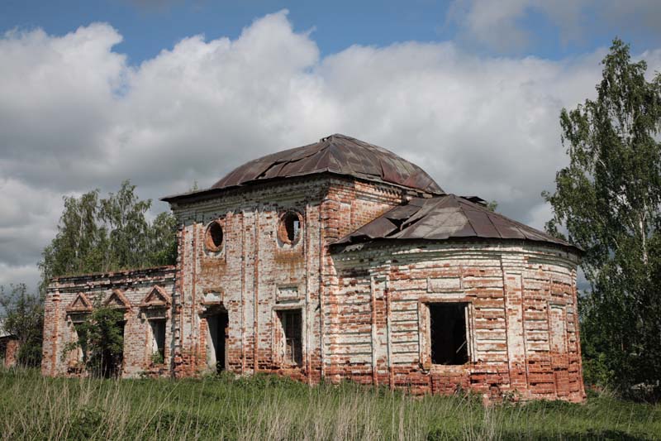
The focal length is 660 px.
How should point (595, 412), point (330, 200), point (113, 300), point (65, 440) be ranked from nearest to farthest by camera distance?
point (65, 440) → point (595, 412) → point (330, 200) → point (113, 300)

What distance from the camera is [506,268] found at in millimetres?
13961

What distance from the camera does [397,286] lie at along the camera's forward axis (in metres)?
14.3

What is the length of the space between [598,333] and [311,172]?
1293 cm

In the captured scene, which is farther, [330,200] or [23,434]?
[330,200]

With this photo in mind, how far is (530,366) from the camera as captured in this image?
1366 cm

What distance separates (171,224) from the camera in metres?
37.9

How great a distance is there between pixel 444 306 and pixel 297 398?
460 cm

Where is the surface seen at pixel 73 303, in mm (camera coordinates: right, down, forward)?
(-8198, 2640, 20938)

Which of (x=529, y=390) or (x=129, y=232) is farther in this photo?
(x=129, y=232)

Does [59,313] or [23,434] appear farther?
[59,313]

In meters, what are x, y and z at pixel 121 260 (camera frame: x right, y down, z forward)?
(-11.76, 2.23, 36.78)

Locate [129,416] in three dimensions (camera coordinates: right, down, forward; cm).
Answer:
(-276, 268, 898)

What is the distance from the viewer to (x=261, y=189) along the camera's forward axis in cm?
1677

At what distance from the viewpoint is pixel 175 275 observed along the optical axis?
60.2 ft

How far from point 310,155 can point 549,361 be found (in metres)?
7.63

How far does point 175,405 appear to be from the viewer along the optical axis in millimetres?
11891

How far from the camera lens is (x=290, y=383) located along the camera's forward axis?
14.9 metres

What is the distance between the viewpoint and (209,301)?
17328 mm

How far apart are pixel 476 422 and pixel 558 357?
498 centimetres

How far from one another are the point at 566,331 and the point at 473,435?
716 centimetres

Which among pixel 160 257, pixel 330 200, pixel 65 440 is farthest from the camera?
pixel 160 257

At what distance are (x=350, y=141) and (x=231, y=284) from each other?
5.09 metres
